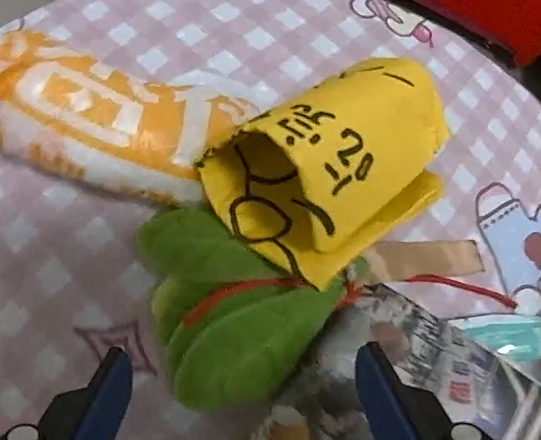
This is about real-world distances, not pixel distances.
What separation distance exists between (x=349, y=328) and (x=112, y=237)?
0.097m

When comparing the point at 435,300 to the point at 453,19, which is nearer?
the point at 435,300

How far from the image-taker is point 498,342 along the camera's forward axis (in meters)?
0.164

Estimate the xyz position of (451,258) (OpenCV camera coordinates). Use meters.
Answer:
(0.084, 0.017, 0.179)

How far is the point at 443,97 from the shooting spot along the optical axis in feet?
0.680

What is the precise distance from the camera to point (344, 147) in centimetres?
11.6

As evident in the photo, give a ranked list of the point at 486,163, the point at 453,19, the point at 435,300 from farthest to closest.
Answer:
the point at 453,19
the point at 486,163
the point at 435,300

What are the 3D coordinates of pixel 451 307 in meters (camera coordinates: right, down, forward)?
(0.083, 0.038, 0.173)

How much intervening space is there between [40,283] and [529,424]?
0.200m

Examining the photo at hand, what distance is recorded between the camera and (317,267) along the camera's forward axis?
4.90 inches

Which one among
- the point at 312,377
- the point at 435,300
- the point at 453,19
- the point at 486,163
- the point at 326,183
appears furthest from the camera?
the point at 453,19

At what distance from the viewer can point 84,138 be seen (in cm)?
12.3

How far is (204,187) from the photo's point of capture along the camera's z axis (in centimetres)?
13.8

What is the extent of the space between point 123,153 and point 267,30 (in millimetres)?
112

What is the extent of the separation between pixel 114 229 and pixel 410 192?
4.48 inches

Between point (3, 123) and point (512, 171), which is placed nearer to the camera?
point (3, 123)

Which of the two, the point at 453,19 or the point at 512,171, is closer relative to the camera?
the point at 512,171

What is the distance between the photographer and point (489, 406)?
0.130m

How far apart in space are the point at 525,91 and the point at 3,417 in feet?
1.091

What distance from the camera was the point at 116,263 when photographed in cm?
15.2

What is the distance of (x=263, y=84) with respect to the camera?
0.187m

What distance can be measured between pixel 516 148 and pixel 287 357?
0.587ft

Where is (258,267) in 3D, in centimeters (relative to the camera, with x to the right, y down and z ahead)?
(-0.4, 1.6, 13.7)
